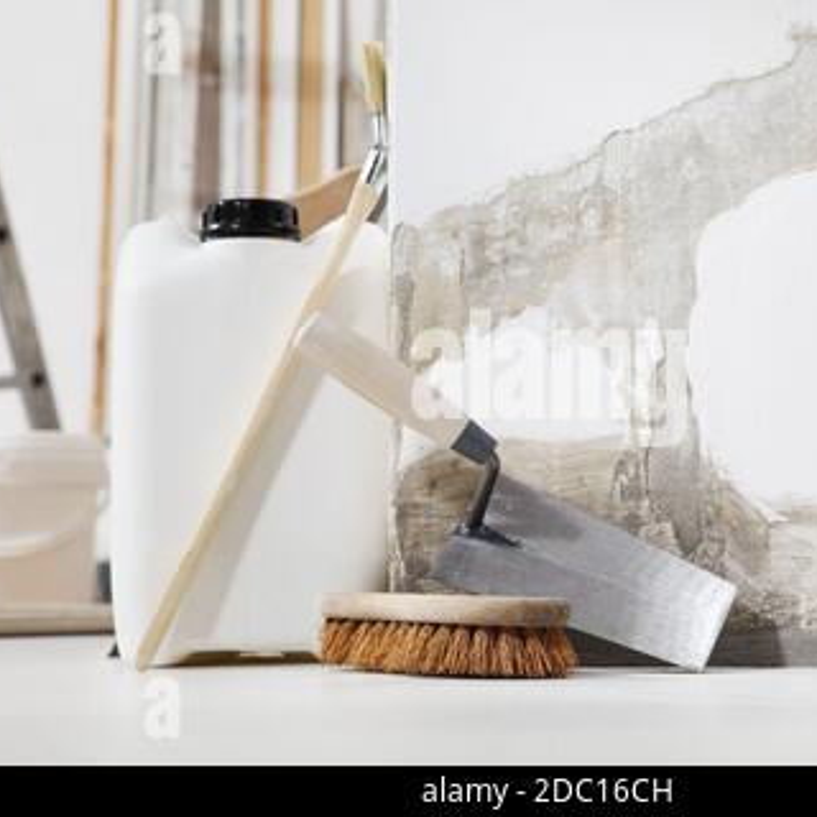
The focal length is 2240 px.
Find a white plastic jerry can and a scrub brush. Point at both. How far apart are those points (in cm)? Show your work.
White plastic jerry can: at (202, 414), depth ≈ 155.0 cm
Scrub brush: at (448, 634), depth ≈ 144.4 cm
Gap in the image plane ≈ 22.4 cm
Depth gap = 155.0 - 144.4 = 10.6 cm
Total distance = sqrt(gap in the image plane^2 + depth gap^2) = sqrt(22.4^2 + 10.6^2) = 24.8 cm
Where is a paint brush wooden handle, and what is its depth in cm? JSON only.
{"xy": [254, 430], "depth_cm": 152.8}
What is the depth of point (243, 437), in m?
1.53
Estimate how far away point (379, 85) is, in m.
1.64
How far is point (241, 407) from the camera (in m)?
1.55
